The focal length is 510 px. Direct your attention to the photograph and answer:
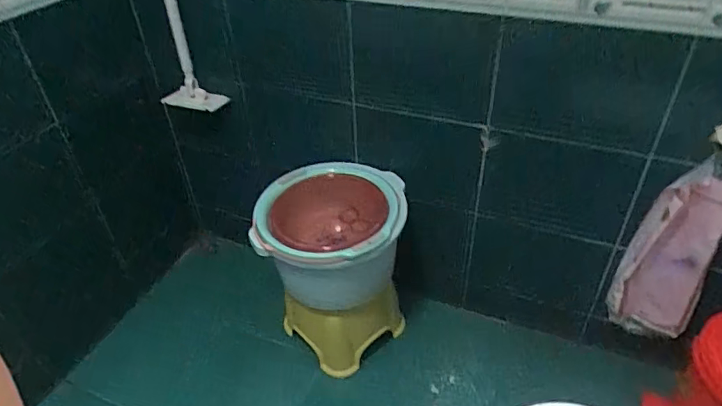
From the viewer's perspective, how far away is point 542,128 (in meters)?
1.122

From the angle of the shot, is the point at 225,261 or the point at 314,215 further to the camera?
the point at 225,261

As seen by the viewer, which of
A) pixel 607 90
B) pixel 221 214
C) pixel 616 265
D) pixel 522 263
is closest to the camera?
pixel 607 90

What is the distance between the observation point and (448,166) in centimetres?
128.7

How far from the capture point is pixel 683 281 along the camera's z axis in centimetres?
114.3

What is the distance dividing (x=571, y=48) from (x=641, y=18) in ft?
0.424

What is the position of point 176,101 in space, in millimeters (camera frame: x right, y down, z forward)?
(-525, -290, 1448)

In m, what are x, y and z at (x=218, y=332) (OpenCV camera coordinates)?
(-0.454, 0.416, 1.613)

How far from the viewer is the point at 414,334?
150.1cm

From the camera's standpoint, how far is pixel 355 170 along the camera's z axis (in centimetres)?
140.9

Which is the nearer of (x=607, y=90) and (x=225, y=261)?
(x=607, y=90)

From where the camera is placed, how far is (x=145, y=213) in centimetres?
168.7

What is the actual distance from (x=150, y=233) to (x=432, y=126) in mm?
1069

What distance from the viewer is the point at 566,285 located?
137.7 centimetres

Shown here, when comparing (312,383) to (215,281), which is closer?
(312,383)

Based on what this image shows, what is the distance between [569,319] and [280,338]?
0.850 m

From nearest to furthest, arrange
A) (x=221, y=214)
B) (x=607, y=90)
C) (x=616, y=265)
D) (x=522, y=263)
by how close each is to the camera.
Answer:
1. (x=607, y=90)
2. (x=616, y=265)
3. (x=522, y=263)
4. (x=221, y=214)

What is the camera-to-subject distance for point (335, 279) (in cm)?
114.0

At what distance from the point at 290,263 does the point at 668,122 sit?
33.16 inches

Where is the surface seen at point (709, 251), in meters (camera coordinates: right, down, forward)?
(0.743, 0.103, 1.073)

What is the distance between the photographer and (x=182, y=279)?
1707mm

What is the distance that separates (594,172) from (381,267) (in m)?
0.546

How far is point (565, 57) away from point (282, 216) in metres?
0.790
